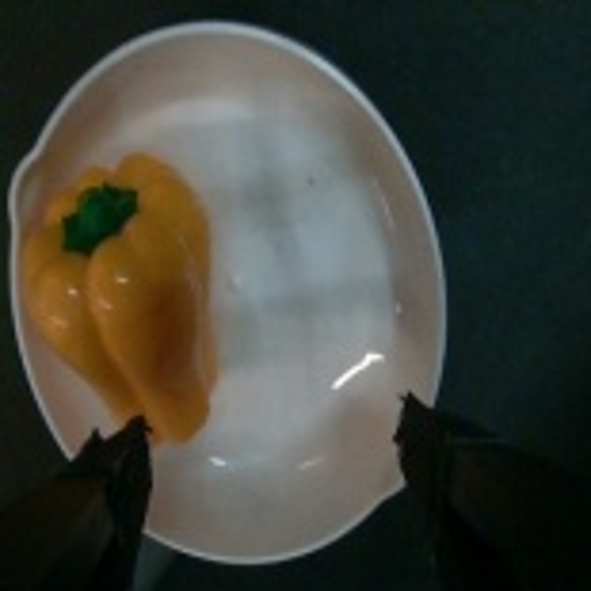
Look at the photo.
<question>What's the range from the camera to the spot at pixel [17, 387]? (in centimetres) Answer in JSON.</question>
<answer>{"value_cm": 20.7}</answer>
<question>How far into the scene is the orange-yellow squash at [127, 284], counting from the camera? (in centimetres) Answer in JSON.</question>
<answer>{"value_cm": 14.3}</answer>
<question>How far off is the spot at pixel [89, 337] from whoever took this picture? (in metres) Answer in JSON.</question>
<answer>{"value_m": 0.147}</answer>
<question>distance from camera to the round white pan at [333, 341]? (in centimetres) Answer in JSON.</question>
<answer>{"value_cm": 18.9}</answer>
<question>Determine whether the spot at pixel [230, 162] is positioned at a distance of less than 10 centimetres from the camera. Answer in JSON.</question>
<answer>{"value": false}</answer>
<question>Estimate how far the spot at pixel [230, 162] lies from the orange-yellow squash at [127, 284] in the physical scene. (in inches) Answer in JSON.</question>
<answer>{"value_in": 1.9}</answer>
